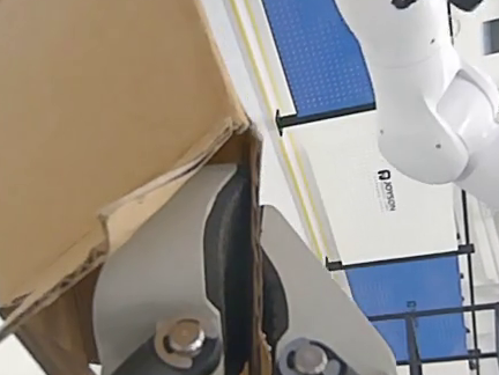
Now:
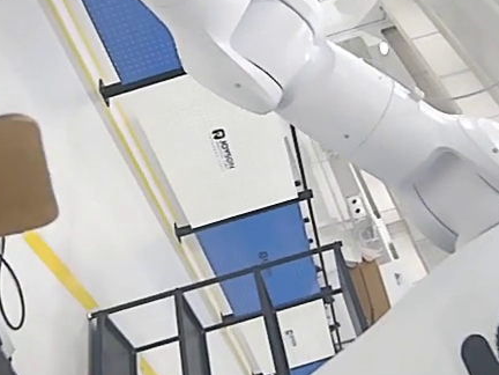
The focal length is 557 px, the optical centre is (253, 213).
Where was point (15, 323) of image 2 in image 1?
hidden
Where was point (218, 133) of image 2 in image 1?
[384, 174]
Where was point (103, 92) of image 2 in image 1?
[278, 122]
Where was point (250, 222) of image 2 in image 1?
[402, 268]
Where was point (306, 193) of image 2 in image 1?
[467, 248]
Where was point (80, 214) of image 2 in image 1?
hidden
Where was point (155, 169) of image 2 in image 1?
[315, 201]
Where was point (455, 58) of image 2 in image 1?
out of view
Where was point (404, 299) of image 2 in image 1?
out of view
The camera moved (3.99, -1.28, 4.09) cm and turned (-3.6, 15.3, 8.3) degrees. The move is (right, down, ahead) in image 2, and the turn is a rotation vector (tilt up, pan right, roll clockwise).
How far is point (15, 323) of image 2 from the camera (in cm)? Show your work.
In image 1: hidden, so can't triangulate
Depth: about 171.4 cm
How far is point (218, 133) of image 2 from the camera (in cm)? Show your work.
In image 1: (384, 174)
Lens distortion: small
Without the rotation = (384, 174) rotated by (3.6, -15.3, -8.3) degrees = (224, 132)
Disparity in x = 224 - 218 = 6 px, too small to triangulate
Depth: about 381.1 cm
